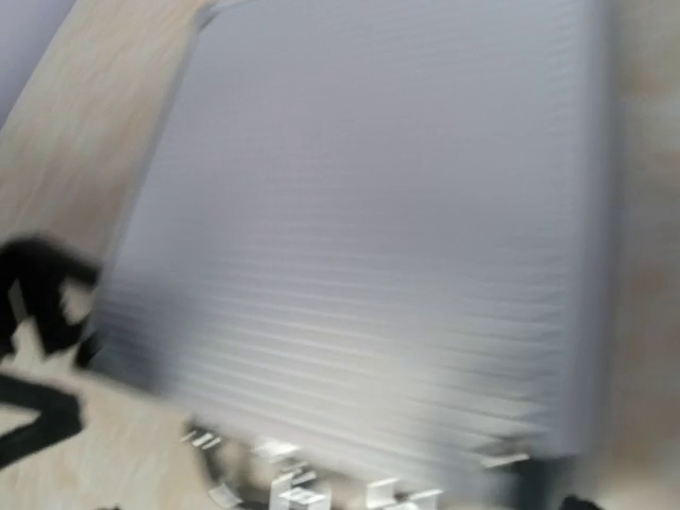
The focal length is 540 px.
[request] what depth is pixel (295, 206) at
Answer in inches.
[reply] That's 7 in.
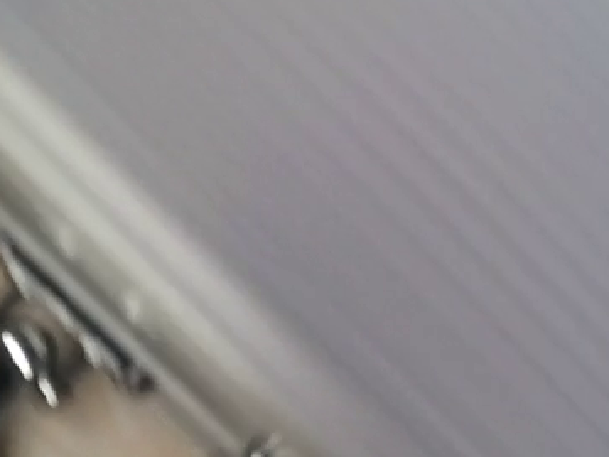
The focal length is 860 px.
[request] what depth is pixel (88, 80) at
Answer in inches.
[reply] That's 4 in.
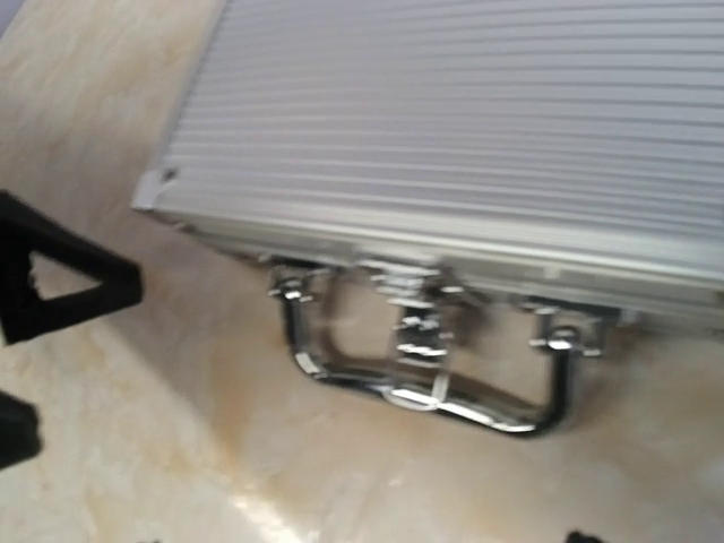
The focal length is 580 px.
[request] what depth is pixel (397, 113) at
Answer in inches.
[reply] That's 6 in.
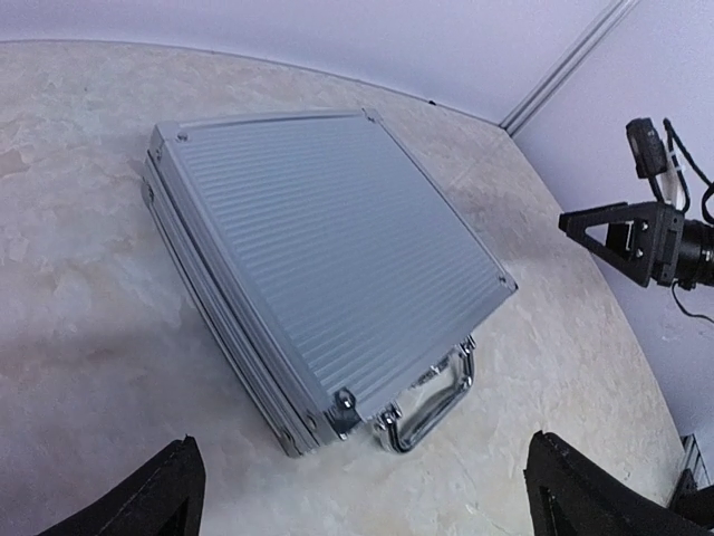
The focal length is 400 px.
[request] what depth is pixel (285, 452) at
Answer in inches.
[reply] That's 8 in.
